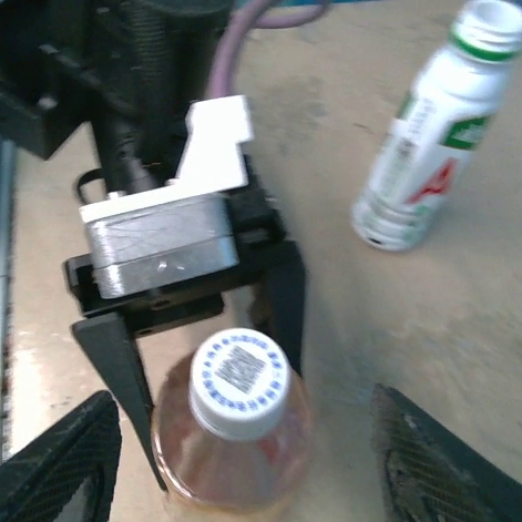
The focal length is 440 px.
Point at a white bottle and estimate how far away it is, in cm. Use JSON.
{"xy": [451, 104], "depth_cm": 26.9}
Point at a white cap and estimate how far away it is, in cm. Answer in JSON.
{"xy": [239, 381], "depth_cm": 12.7}
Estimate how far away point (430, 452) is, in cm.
6.5
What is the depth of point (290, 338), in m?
0.19
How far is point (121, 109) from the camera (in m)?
0.21
